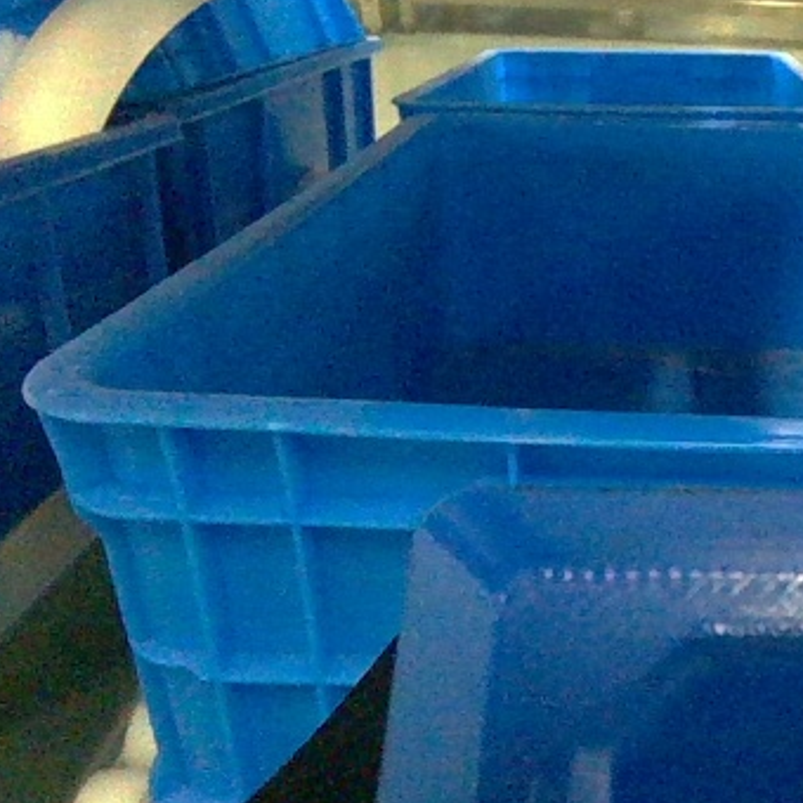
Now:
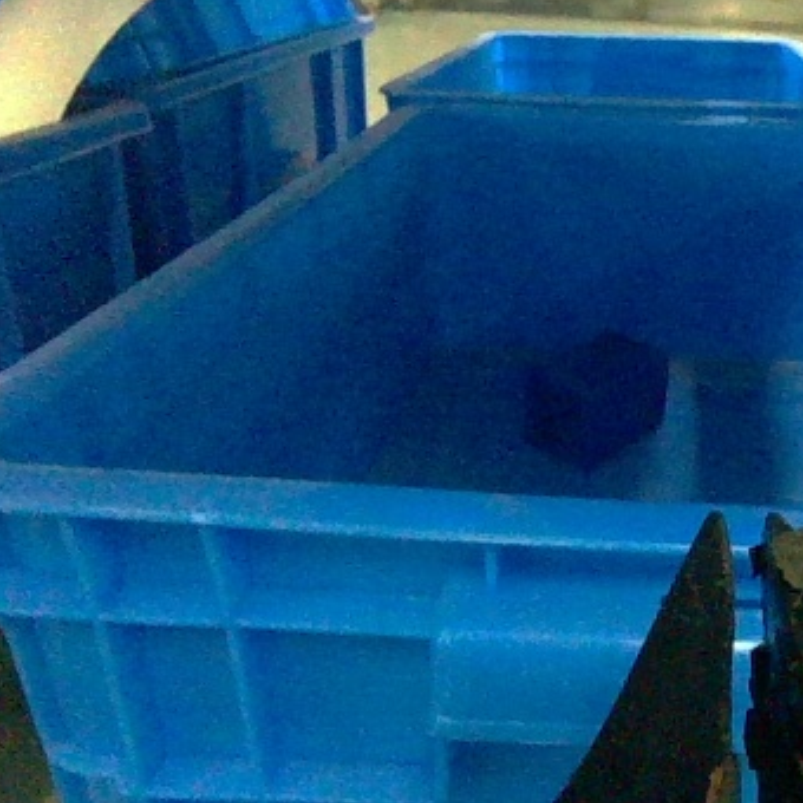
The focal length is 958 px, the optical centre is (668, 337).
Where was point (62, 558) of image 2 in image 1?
[156, 468]
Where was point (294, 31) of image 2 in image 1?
[307, 50]
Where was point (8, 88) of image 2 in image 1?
[53, 101]
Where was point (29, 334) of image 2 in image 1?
[76, 326]
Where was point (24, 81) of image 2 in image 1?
[68, 94]
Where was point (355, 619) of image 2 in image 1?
[399, 516]
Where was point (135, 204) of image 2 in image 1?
[167, 209]
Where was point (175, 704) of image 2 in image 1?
[246, 598]
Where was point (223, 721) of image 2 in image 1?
[286, 613]
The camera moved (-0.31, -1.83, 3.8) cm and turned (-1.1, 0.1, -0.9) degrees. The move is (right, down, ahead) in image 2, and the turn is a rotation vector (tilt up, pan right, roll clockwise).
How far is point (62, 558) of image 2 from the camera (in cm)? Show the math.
In image 1: (156, 468)
Lens distortion: small
Corrected for the turn = (156, 468) rotated by (1.1, -0.1, 0.9) degrees = (153, 441)
Parallax in y = 441 - 558 = -117 px
Pixels from centre = 441 - 337 = 104 px
Depth = (focal length × move down - pixels from centre × move ahead) / parallax = (958 × (-1.83) - 104 × 3.8) / (-117) = (-1753.14 - 395.2) / (-117) = -2148.34 / (-117) = 18.4 cm
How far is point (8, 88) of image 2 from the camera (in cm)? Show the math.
In image 1: (53, 101)
Lens distortion: small
Corrected for the turn = (53, 101) rotated by (1.1, -0.1, 0.9) degrees = (51, 71)
Parallax in x = 51 - 8 = 43 px
Pixels from centre = 51 - 668 = -617 px
Depth = (focal length × move right - pixels from centre × move ahead) / parallax = (958 × (-0.31) - (-617) × 3.8) / 43 = (-296.98 - (-2344.6)) / 43 = 2047.62 / 43 = 47.6 cm
